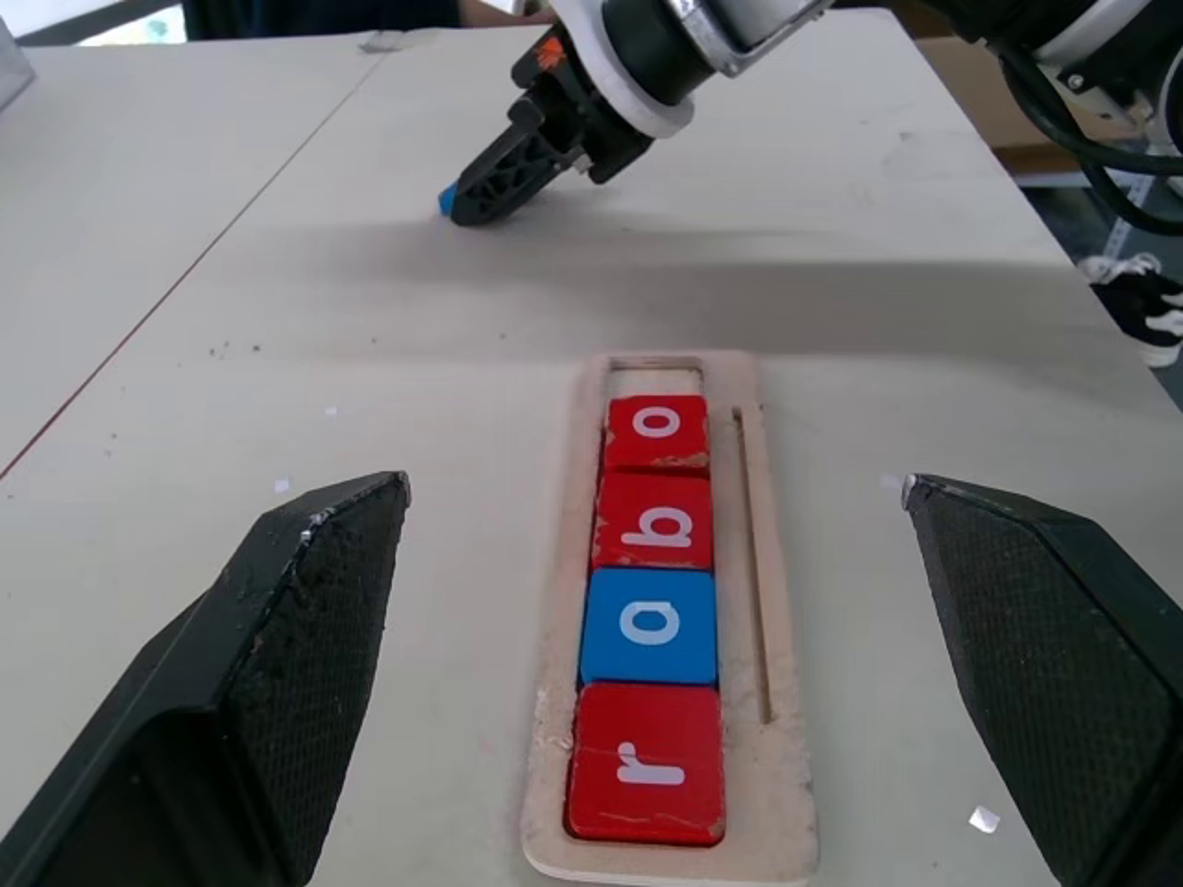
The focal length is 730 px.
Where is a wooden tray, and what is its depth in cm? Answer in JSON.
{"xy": [555, 608], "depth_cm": 18.9}
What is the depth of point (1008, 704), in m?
0.078
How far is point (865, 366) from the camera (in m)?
0.257
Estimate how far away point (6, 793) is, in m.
0.162
